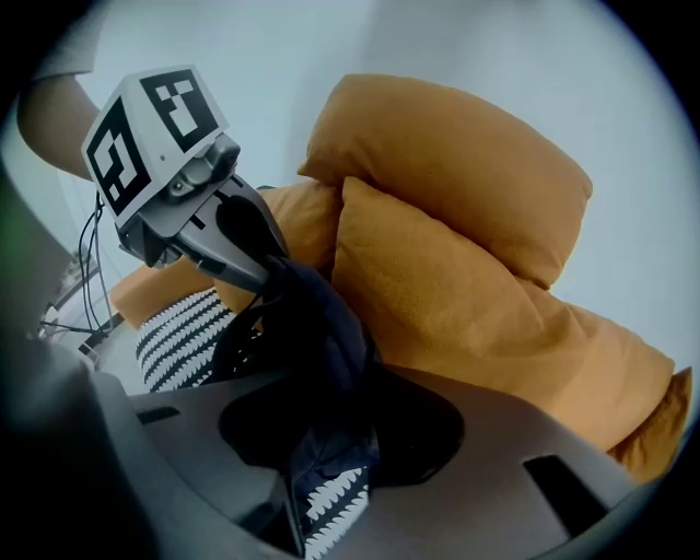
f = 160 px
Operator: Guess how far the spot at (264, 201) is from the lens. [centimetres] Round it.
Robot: It's roughly 16 centimetres from the lens.
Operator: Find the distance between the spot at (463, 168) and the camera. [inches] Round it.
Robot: Estimated at 4 inches.
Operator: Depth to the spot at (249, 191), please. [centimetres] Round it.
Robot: 14 centimetres or so.
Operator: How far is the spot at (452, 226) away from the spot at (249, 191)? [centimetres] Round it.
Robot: They're about 20 centimetres apart.
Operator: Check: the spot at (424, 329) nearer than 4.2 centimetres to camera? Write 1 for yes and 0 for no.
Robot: 0
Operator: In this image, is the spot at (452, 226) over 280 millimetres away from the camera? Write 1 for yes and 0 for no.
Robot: 0
